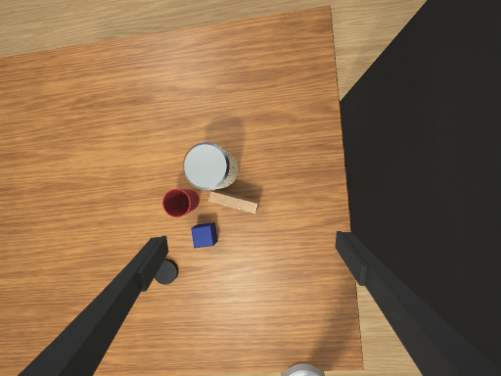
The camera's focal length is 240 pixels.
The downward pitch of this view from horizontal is 85°.
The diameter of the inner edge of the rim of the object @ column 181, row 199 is 4.7 cm.
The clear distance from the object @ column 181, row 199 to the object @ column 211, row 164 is 2.6 cm.
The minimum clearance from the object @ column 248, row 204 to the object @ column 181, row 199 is 2.8 cm.
